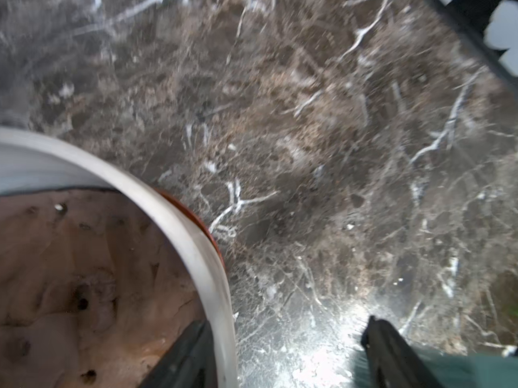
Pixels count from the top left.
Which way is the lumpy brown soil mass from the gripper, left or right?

left

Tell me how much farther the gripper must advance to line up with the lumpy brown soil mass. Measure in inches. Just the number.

1.7

